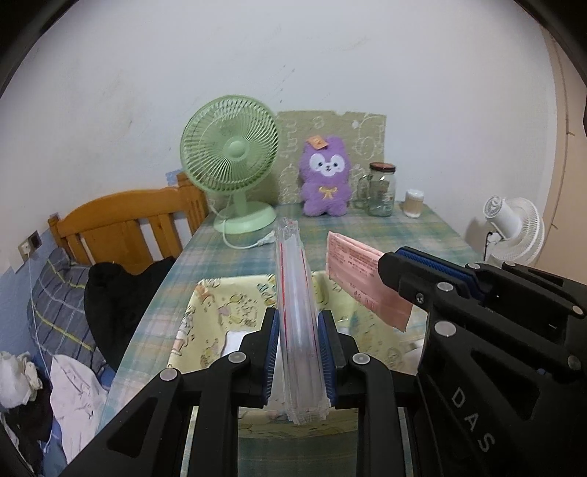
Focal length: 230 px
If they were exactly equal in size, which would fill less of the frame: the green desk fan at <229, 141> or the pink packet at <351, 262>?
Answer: the green desk fan
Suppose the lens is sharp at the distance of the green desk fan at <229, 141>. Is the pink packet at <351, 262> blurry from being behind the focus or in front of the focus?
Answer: in front of the focus
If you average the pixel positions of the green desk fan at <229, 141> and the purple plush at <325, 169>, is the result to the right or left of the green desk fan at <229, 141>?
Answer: right
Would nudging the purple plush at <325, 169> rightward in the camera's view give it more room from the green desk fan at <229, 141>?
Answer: yes
